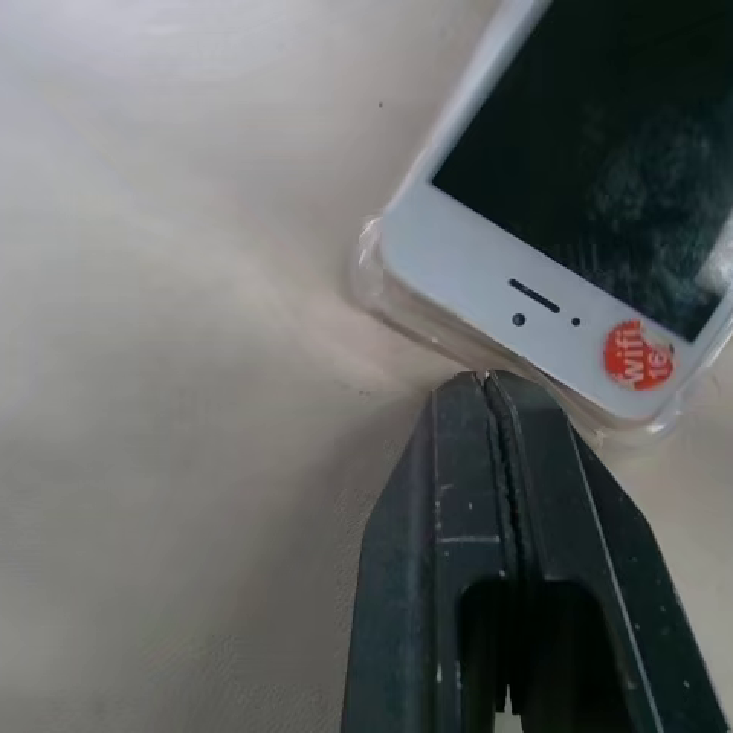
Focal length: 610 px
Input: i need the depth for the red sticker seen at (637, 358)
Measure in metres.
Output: approximately 0.098 m
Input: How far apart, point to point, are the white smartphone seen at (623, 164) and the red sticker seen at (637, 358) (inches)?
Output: approximately 1.3 in
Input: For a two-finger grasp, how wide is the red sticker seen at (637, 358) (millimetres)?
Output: approximately 12 mm
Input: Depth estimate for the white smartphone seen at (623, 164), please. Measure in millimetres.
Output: approximately 102 mm
